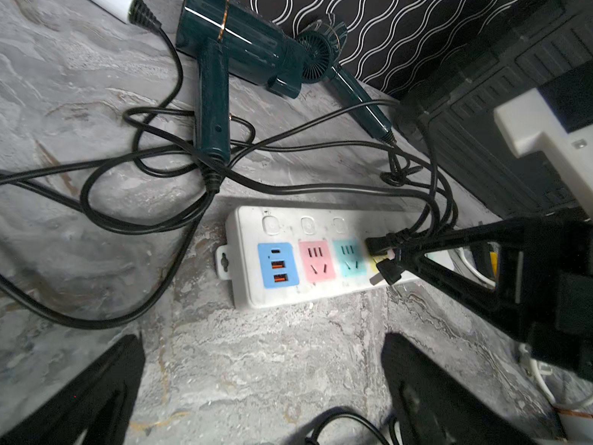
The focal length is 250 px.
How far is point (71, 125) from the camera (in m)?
0.202
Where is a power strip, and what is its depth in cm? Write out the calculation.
Pixel: (293, 256)
Opposite edges: (308, 301), (312, 208)
Span in pixels = sqrt((312 - 308)^2 + (301 - 208)^2) = 93 px
True span: about 8.2 cm
Distance = focal length * true span / span in pixels = 250 * 8.2 / 93 = 22.0 cm
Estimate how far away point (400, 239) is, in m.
0.245
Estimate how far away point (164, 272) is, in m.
0.191
